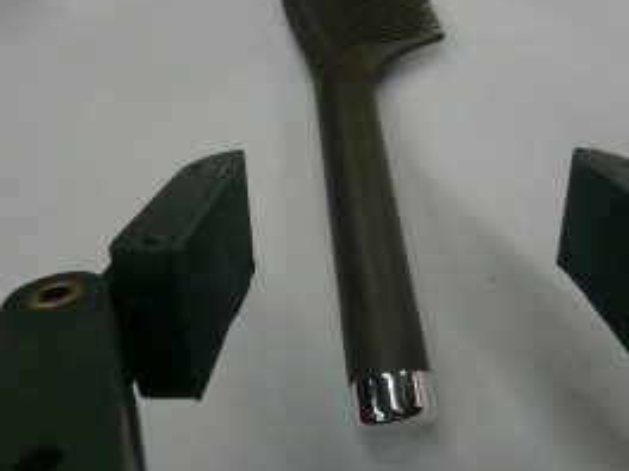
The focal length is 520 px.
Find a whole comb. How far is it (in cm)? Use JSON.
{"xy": [363, 20], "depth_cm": 17.8}
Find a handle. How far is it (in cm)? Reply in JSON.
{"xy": [380, 322], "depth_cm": 11.7}
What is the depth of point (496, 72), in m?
0.165
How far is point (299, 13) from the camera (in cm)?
18.8
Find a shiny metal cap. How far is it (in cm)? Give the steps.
Pixel: (391, 396)
Edges: (353, 406), (433, 394)
Apparent span = √((433 - 353)² + (406 - 394)²) = 81 px
Actual span ≈ 1.8 cm
Depth = focal length × actual span / apparent span = 520 × 1.8 / 81 = 11.6 cm
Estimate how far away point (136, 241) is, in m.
0.071
